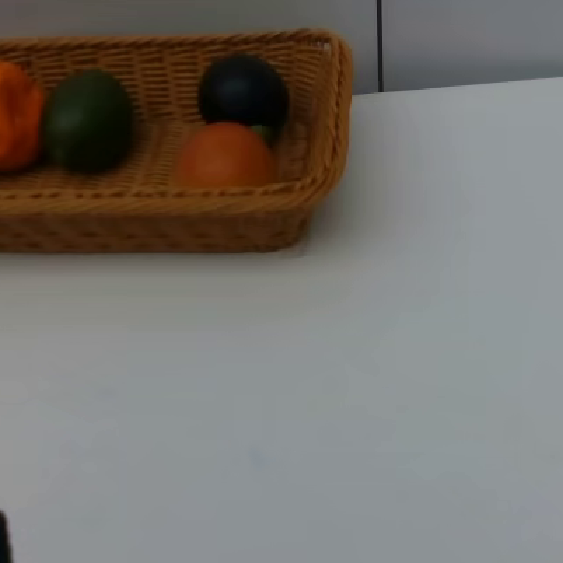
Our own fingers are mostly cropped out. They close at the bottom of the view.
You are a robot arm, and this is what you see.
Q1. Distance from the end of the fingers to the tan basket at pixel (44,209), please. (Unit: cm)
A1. The tan basket at pixel (44,209) is 42.0 centimeters away.

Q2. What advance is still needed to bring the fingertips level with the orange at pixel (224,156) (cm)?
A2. 44.0 centimeters in the pointing direction.

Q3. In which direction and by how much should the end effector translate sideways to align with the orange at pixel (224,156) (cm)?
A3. From here, 4.3 centimeters to the left.

